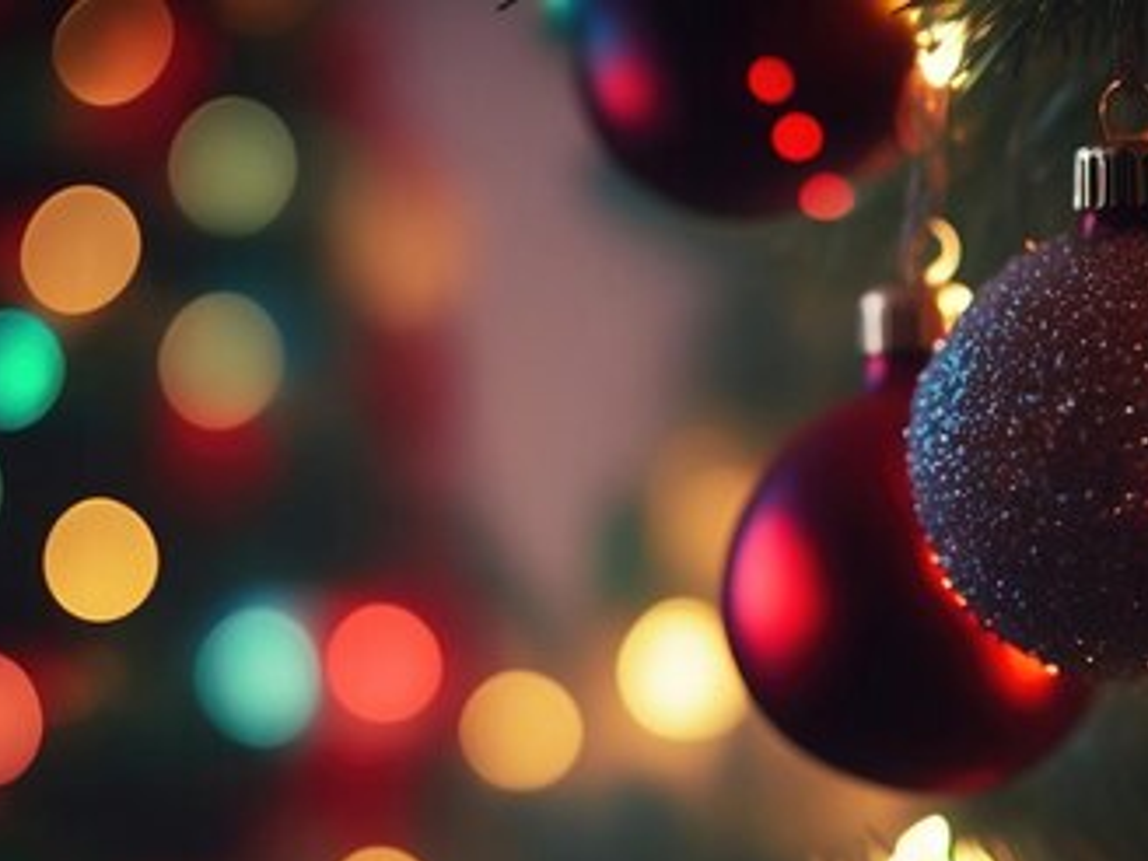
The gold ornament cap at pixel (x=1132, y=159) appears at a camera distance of 55.7 cm.
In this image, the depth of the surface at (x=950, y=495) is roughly 55.4 cm.
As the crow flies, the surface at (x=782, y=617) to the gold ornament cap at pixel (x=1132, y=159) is 10.2 cm.
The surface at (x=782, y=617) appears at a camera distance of 62.3 cm.
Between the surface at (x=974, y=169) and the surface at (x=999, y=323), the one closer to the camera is the surface at (x=999, y=323).
